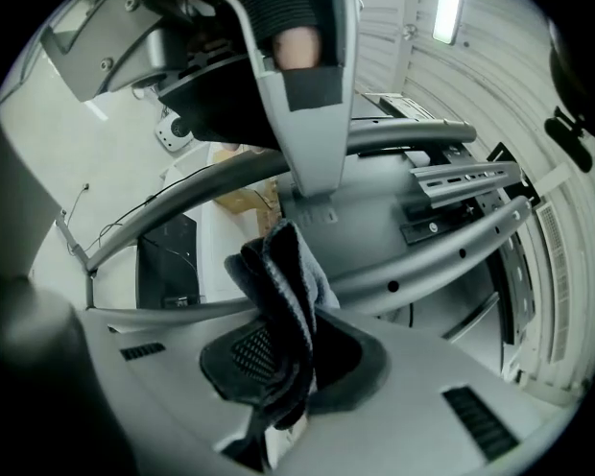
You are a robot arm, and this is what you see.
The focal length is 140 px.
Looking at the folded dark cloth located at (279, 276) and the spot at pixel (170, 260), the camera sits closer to the folded dark cloth located at (279, 276).
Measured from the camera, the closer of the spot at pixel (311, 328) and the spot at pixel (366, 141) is the spot at pixel (311, 328).
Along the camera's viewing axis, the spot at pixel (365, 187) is 9.5 inches out.
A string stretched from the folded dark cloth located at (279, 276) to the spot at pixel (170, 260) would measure 19.2 inches.
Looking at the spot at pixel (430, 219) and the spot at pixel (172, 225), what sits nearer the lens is the spot at pixel (430, 219).
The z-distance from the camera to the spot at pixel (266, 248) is 3.1 inches.
